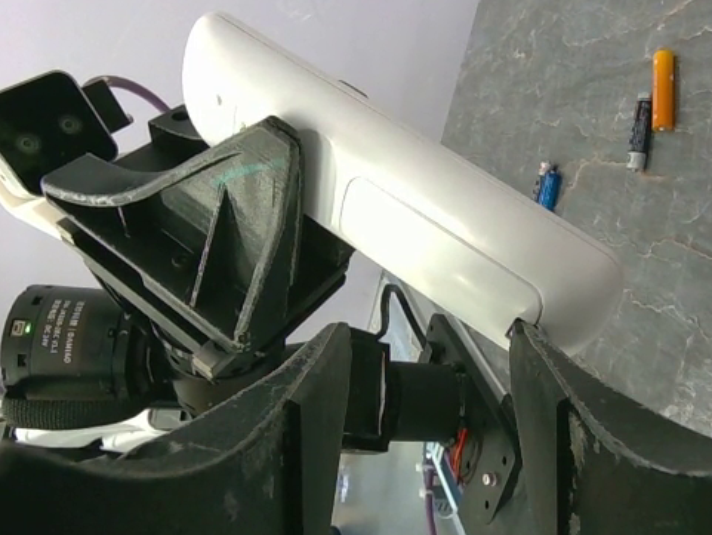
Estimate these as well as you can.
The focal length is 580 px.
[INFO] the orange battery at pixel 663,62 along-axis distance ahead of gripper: 191 mm
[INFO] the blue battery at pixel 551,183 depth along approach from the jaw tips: 211 mm
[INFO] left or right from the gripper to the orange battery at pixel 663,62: Right
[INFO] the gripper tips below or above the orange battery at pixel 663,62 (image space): Below
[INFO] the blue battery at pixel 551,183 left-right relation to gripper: Right
